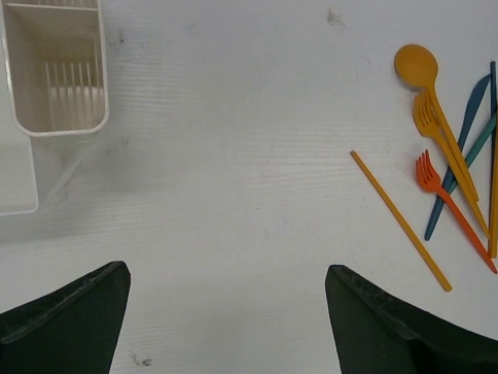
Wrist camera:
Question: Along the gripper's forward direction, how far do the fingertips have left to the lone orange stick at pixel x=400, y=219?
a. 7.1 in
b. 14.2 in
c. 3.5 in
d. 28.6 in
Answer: a.

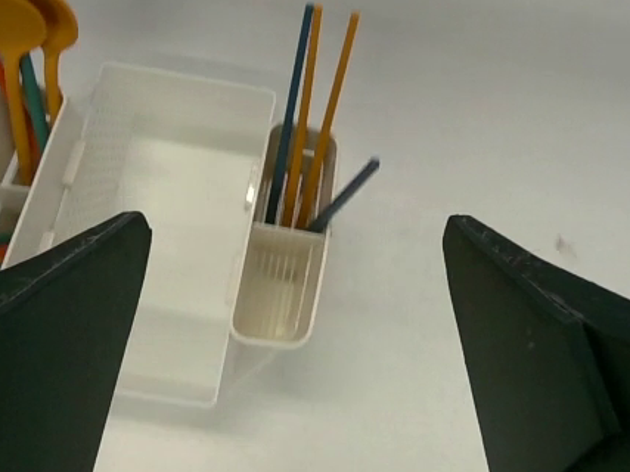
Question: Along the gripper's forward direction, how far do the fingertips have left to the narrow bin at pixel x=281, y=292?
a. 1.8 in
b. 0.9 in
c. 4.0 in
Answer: c.

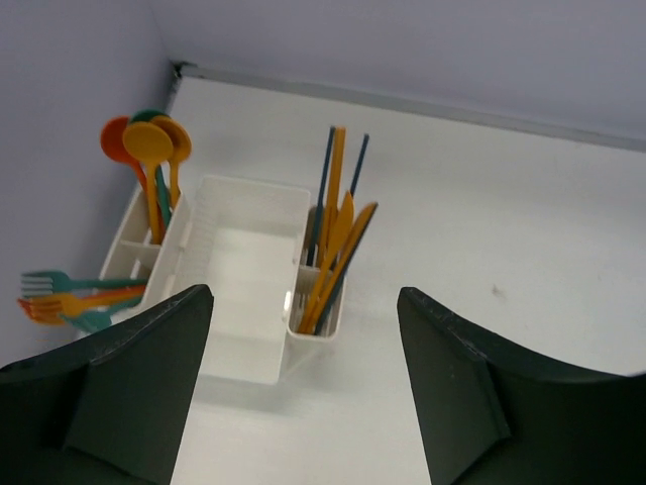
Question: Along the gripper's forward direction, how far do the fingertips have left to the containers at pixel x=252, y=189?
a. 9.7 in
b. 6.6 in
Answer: a.

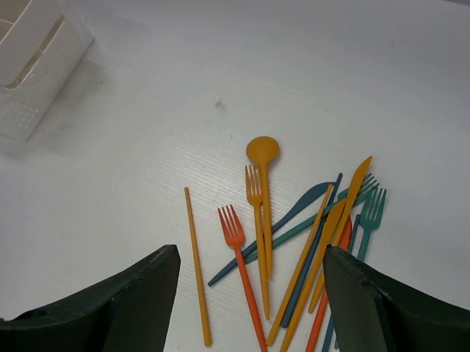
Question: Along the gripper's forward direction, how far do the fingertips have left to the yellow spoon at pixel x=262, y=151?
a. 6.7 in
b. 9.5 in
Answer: b.

